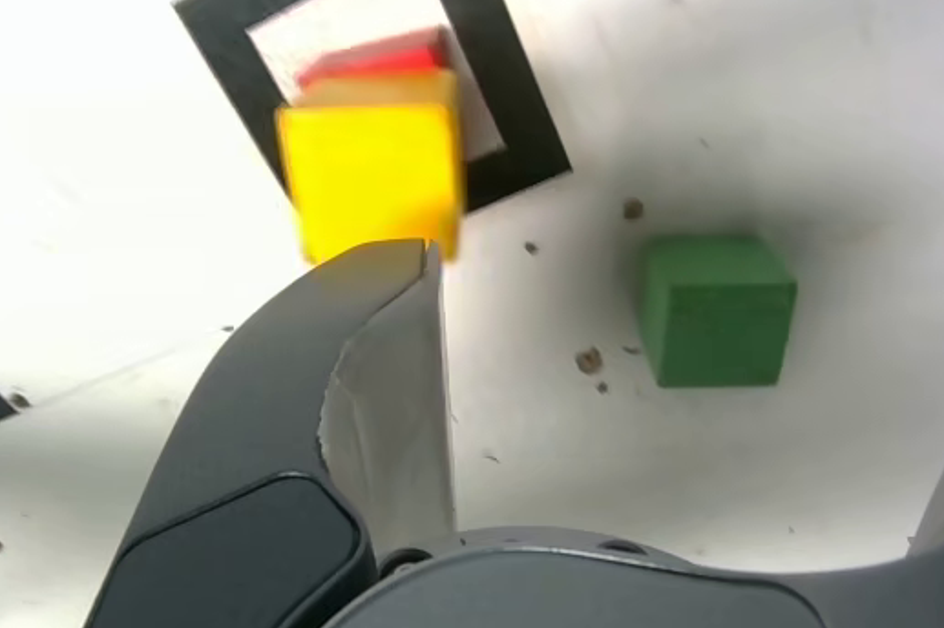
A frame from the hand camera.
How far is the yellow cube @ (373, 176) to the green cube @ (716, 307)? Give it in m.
roughly 0.123 metres

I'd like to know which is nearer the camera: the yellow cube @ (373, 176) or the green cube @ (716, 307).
the yellow cube

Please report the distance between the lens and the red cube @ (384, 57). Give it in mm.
roughly 199 millimetres

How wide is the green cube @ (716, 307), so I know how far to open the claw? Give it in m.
roughly 0.053 metres

